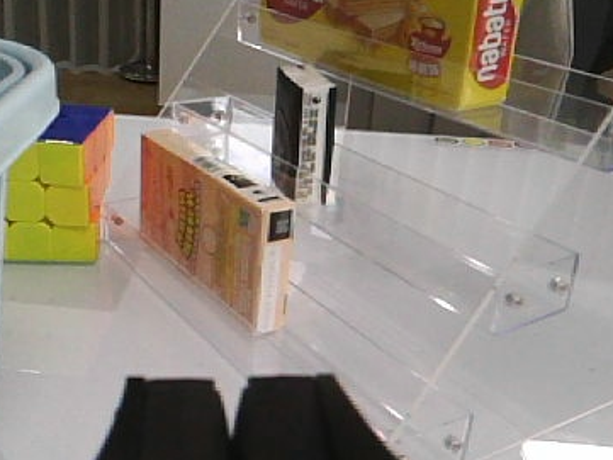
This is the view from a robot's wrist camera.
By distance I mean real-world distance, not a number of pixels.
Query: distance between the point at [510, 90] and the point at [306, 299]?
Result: 18.3 cm
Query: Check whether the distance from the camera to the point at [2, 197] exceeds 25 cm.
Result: yes
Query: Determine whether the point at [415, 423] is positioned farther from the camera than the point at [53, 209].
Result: no
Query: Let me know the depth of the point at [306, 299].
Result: 55.9 cm
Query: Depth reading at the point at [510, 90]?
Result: 49.0 cm
